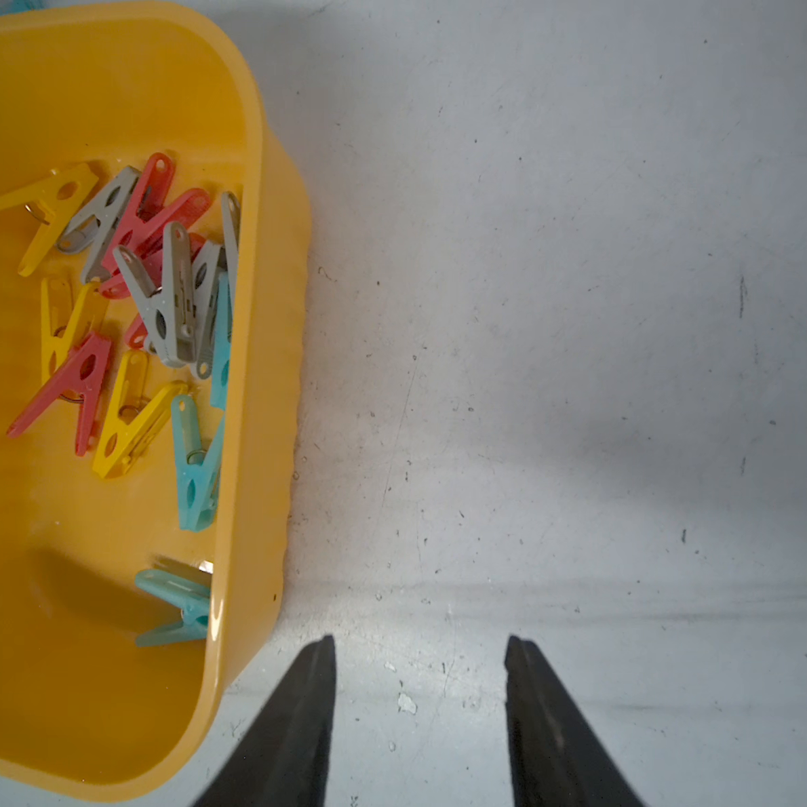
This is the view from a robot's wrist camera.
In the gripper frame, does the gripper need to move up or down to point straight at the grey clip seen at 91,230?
For pointing at the grey clip seen at 91,230, the required vertical shift in the gripper frame is up.
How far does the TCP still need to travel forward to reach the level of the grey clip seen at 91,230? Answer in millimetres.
Approximately 173 mm.
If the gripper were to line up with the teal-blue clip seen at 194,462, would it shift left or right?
Looks like left.
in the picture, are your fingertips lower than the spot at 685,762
No.
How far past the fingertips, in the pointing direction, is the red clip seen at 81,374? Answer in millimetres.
136 mm forward.
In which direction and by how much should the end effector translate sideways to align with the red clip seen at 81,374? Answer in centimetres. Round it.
16 cm left to line up with the red clip seen at 81,374.
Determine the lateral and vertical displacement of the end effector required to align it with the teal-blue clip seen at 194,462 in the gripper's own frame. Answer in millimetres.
The in-plane displacement from the gripper axis to the teal-blue clip seen at 194,462 amounts to 103 mm left and 24 mm down.
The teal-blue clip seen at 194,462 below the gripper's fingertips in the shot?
No.
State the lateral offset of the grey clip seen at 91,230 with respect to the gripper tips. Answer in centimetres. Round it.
17 cm left or so.
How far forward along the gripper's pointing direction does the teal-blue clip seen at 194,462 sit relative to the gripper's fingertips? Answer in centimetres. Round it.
The teal-blue clip seen at 194,462: 11 cm.
